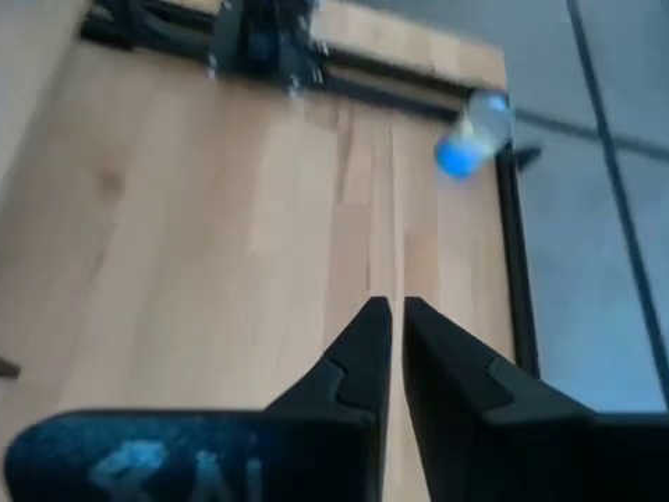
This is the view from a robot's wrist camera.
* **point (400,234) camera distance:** 22.5 inches.
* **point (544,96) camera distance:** 81.6 inches.
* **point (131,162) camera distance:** 20.3 inches.
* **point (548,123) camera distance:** 78.7 inches.
